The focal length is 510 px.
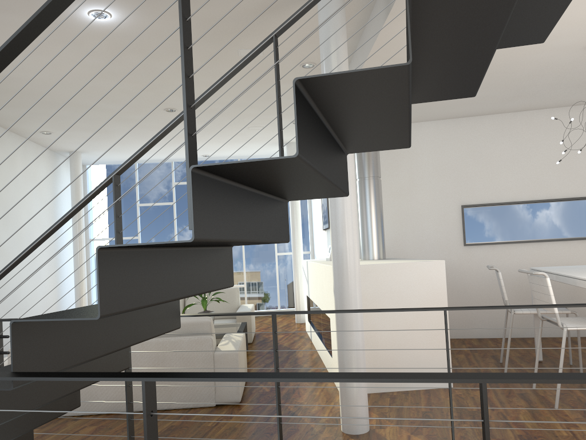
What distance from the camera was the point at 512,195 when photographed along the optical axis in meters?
4.97

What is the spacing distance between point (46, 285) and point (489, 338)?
5067mm

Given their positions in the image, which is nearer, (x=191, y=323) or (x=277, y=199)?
(x=277, y=199)

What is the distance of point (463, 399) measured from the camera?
3.09 meters

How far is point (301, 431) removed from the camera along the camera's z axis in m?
2.70

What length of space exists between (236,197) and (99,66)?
291cm

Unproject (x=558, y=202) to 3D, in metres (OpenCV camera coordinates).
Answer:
(2.59, -0.30, 4.96)

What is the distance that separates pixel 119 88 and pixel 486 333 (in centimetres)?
409

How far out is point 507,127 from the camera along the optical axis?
4.99 metres

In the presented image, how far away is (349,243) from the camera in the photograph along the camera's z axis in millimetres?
2647

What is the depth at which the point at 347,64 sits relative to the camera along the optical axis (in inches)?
107

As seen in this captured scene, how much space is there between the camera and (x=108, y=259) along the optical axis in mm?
1224

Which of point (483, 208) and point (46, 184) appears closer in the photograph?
point (483, 208)

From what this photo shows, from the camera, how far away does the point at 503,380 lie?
921 millimetres

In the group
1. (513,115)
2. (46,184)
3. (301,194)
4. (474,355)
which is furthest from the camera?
(46,184)

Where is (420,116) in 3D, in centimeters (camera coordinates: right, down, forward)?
(124, -114, 493)

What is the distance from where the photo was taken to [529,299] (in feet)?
16.1

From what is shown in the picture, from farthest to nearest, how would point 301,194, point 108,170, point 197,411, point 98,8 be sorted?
point 108,170, point 197,411, point 98,8, point 301,194

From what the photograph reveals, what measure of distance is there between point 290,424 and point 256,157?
540cm

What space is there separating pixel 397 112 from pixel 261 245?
21.1 feet

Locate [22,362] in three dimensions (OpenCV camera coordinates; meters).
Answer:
(-0.67, 0.32, 1.26)

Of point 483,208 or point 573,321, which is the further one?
point 483,208

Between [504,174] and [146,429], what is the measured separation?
15.4 ft
